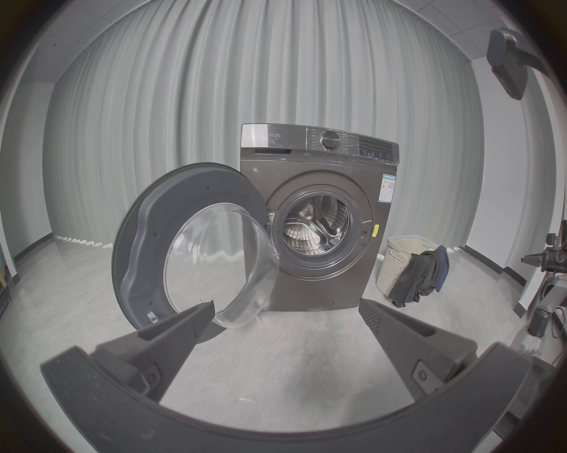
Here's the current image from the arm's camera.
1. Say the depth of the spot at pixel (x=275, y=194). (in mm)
535 mm.
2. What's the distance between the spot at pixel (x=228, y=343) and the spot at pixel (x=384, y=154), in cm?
100.1 cm.
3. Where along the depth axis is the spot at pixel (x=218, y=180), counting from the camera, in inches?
11.8 in.
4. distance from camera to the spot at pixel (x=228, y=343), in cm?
55.8 cm.
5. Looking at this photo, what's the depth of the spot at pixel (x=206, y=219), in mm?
290 mm.
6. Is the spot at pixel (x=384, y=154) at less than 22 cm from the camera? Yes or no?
No.
